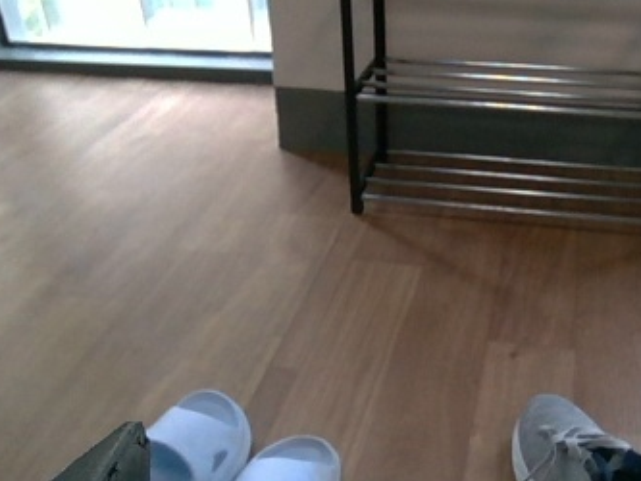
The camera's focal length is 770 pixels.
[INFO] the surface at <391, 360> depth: 0.889 m
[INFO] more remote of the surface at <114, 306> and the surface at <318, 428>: the surface at <114, 306>
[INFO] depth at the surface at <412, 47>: 1.283 m
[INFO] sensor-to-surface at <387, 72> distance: 1.304 m
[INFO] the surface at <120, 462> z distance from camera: 0.091 m
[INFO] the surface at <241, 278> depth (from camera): 1.062 m
